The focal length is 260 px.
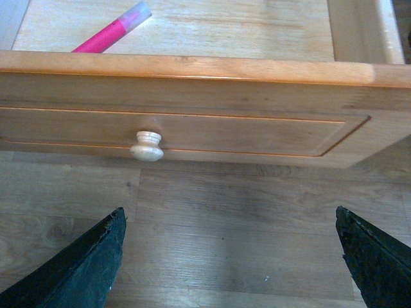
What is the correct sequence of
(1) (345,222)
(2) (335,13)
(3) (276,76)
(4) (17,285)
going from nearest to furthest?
(4) (17,285)
(1) (345,222)
(3) (276,76)
(2) (335,13)

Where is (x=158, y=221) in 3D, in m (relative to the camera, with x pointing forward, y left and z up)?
(0.504, 0.094, -0.126)

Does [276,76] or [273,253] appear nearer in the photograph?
[276,76]

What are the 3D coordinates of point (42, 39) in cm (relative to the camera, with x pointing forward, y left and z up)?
(26.7, 17.2, 12.4)

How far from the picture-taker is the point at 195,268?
47.4cm

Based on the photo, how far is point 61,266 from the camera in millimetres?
69

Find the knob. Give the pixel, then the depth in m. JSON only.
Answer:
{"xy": [147, 145], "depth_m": 0.188}

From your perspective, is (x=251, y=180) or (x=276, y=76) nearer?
(x=276, y=76)

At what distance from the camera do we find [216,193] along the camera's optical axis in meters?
0.52

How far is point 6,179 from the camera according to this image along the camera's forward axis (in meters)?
0.54

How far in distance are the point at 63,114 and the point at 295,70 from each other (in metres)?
0.15

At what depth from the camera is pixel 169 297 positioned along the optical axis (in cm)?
46.1

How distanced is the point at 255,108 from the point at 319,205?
1.391ft

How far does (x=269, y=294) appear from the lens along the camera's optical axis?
0.46 m

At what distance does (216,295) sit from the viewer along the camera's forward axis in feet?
1.51

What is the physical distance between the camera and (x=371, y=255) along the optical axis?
7.8 centimetres

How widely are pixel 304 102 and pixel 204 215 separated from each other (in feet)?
1.30

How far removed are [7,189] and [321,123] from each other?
2.035ft
